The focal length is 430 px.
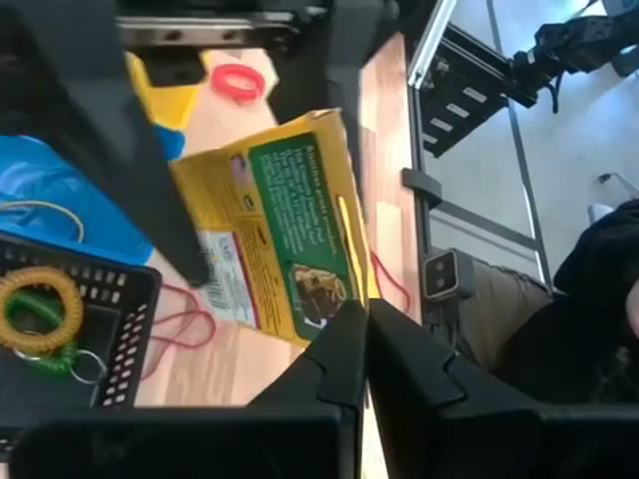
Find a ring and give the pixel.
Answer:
(33, 313)

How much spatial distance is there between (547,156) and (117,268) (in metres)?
2.877

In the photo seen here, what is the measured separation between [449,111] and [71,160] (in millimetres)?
744

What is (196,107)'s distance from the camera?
414mm

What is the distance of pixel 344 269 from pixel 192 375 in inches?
9.32

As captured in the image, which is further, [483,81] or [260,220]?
[483,81]

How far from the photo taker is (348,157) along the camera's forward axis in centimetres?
10.5

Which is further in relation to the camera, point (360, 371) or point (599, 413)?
point (360, 371)

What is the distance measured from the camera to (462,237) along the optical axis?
1.901 m

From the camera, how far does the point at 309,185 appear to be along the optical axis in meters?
0.114

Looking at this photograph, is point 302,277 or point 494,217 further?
point 494,217

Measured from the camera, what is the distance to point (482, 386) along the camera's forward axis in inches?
2.48

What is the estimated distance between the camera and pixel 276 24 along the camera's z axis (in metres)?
0.151

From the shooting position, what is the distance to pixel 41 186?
313mm

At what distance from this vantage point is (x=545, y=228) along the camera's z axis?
227.2 centimetres

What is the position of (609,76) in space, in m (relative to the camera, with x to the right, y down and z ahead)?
(2.671, -1.504, 3.890)

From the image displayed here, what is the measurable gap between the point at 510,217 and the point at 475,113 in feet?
5.066

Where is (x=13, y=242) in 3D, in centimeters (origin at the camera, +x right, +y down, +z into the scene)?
(-17.2, 0.2, 24.4)
